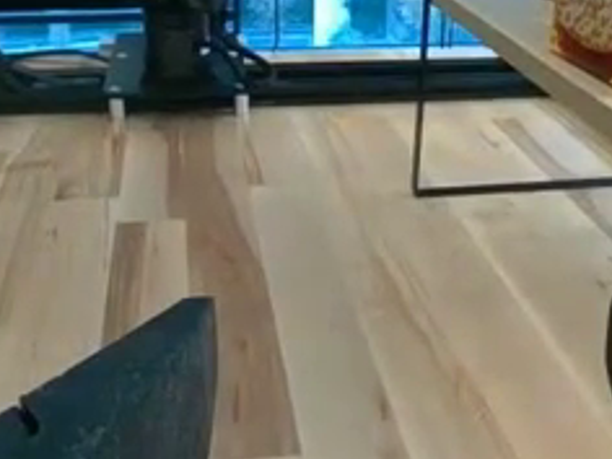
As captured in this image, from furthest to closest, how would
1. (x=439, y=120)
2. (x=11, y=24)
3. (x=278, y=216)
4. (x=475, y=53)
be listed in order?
(x=11, y=24)
(x=475, y=53)
(x=439, y=120)
(x=278, y=216)

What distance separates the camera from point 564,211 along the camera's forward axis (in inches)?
22.36

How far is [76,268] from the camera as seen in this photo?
1.620 ft

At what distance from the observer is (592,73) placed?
1.128 feet

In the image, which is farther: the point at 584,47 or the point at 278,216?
the point at 278,216

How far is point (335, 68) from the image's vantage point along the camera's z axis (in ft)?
2.65

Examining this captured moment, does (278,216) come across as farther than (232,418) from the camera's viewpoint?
Yes

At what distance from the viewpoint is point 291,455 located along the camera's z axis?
0.36m

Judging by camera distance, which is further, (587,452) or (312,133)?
(312,133)

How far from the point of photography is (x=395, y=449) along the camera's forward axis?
35.9cm

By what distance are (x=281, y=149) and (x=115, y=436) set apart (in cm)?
59.7

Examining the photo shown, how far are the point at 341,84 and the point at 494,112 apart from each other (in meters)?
0.14

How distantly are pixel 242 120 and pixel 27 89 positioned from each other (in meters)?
0.19

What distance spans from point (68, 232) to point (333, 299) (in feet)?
0.60

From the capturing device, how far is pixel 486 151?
663 mm

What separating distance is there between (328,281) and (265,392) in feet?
0.35

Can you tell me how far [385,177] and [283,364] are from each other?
242 millimetres

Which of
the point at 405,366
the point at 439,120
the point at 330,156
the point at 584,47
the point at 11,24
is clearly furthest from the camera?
the point at 11,24

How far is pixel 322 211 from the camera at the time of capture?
22.20 inches

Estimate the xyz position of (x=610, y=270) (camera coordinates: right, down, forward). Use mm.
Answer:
(183, 25, 498)

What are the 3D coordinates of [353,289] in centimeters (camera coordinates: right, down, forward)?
(2.8, 3.3, 47.8)

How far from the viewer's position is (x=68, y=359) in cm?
41.6

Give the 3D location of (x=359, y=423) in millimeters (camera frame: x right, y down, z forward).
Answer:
(24, 85, 373)
